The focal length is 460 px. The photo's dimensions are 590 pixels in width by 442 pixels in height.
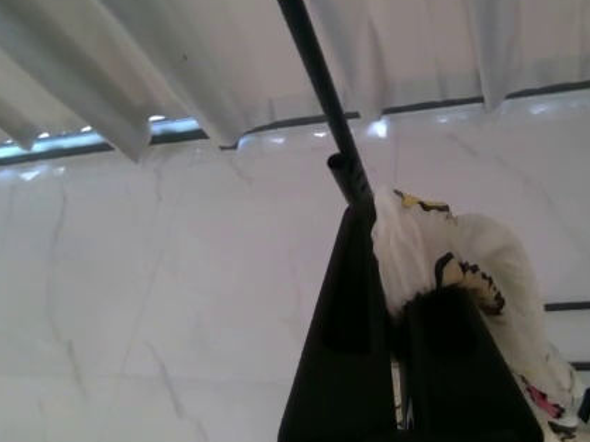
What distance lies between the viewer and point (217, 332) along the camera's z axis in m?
1.37

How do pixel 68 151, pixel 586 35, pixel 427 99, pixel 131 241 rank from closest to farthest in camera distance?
pixel 586 35
pixel 427 99
pixel 131 241
pixel 68 151

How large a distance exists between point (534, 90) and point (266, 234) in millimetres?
962

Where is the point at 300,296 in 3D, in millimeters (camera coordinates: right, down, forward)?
(21, 219, 1328)

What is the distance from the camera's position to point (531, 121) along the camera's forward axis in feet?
4.38

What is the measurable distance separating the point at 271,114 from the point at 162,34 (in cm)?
45.3

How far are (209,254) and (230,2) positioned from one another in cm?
76.8

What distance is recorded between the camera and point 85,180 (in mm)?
1962

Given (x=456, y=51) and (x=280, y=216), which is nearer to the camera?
(x=456, y=51)

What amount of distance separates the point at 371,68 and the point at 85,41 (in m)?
0.93

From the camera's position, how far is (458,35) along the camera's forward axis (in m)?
1.28

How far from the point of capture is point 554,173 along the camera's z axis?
1226 mm

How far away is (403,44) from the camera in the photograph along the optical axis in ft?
4.42

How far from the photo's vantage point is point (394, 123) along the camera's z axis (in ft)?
5.02

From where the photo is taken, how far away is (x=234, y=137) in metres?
1.73

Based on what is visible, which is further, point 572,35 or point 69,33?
point 69,33

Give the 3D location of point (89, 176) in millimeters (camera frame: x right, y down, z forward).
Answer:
(-837, -182, 1970)

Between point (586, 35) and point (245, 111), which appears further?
point (245, 111)

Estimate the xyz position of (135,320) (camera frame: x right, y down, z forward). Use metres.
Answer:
(-0.499, 0.317, 1.505)

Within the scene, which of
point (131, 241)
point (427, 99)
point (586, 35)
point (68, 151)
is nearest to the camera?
point (586, 35)

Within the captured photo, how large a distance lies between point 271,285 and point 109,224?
755 mm

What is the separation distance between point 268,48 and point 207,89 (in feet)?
0.87

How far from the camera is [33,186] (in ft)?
6.81
